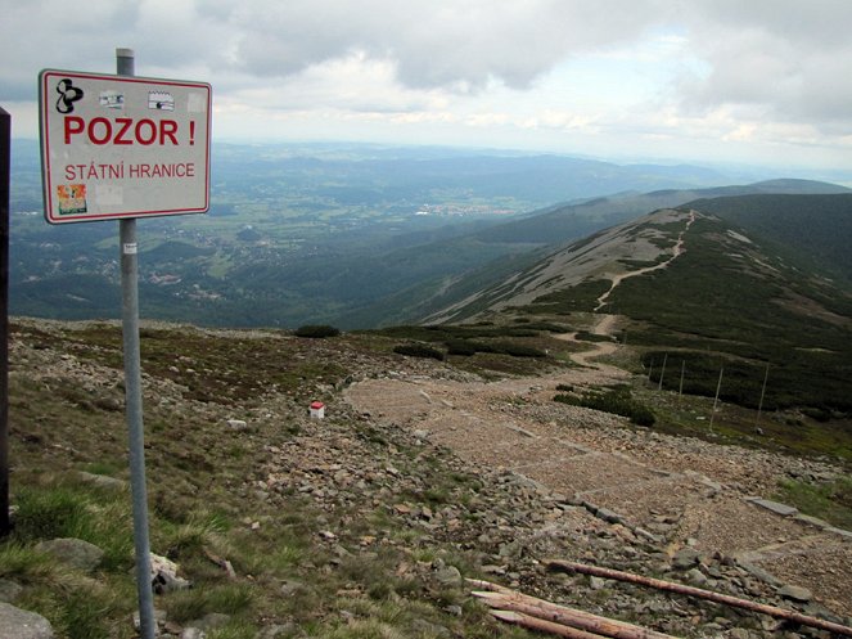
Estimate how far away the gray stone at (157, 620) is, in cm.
576.0
